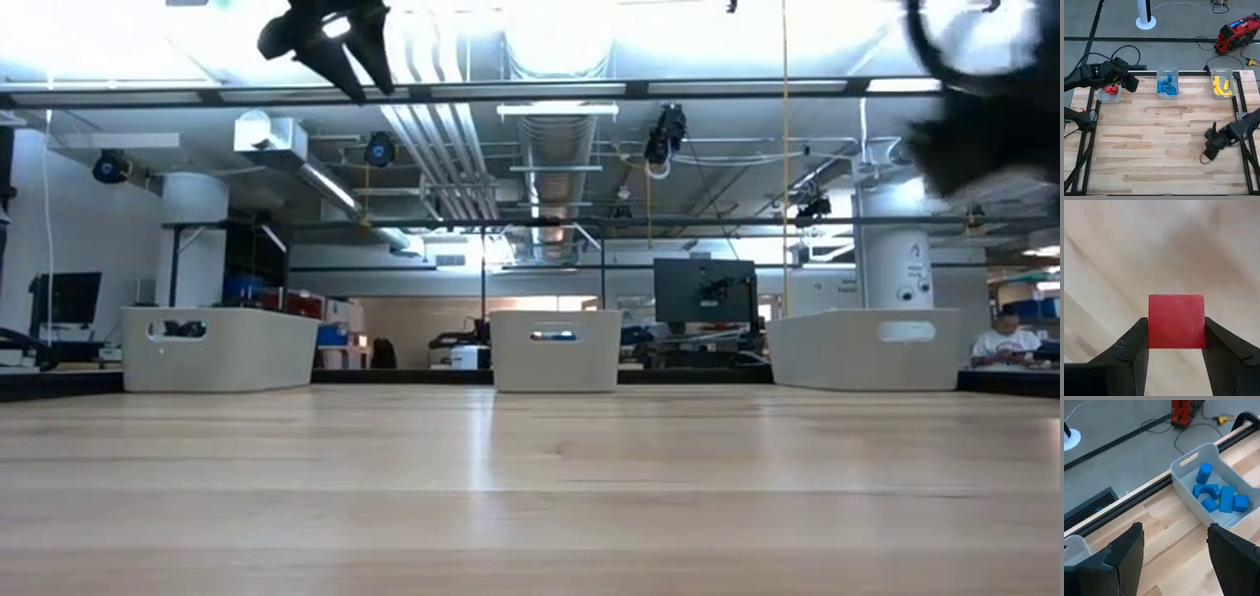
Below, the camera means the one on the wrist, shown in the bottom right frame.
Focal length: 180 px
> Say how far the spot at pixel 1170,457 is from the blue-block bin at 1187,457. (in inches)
Estimated: 47.2in.
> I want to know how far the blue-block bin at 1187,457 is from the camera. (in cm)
I'd say 43.3cm.
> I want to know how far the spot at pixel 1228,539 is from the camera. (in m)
Approximately 0.081m.
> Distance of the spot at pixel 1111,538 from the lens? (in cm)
Estimated at 42.1cm.
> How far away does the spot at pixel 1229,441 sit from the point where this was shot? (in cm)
Roughly 53.0cm from the viewpoint.
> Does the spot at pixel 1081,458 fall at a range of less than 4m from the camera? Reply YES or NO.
YES
